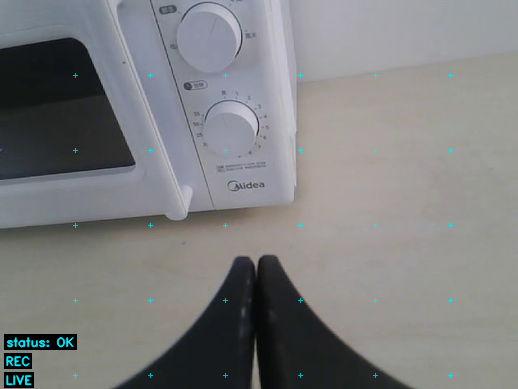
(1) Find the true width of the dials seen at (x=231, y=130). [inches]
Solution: 1.7
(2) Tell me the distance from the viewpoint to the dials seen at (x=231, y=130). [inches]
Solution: 12.9
